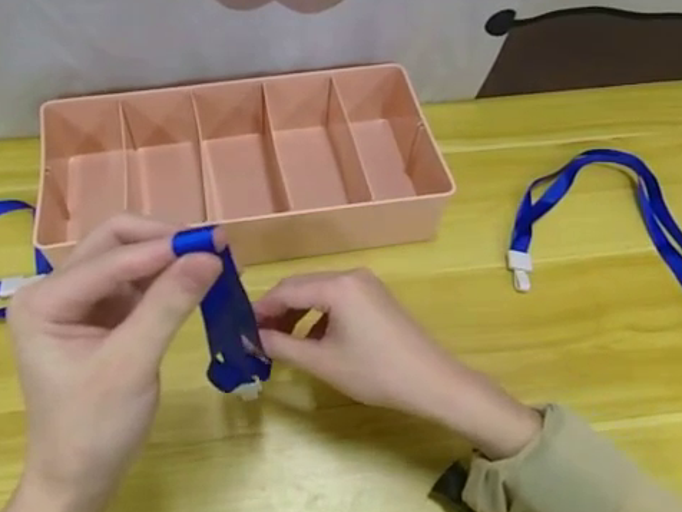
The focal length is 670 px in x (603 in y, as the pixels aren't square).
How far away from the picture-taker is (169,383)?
18.99 inches

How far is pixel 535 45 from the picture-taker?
0.605 metres

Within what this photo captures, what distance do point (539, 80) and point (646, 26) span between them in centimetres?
10.5

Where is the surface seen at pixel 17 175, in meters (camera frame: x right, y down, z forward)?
(-0.294, -0.079, 0.586)

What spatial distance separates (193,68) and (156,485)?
0.353 meters

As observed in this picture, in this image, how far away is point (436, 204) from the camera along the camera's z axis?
0.553 m

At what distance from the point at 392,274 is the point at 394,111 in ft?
0.622

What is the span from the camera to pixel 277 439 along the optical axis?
48.0 cm

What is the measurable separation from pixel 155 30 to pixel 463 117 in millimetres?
320

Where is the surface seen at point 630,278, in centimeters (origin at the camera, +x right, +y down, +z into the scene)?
(23.5, 1.9, 57.4)

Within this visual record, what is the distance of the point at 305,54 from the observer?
561 mm

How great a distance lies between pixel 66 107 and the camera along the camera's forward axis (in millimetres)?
532

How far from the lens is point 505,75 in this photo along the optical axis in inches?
25.00

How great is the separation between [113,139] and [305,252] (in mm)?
216

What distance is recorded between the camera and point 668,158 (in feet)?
2.142

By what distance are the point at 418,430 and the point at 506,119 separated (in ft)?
1.156

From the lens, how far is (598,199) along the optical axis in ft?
2.025

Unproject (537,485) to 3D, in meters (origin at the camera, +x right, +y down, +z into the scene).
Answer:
(0.102, 0.131, 0.381)
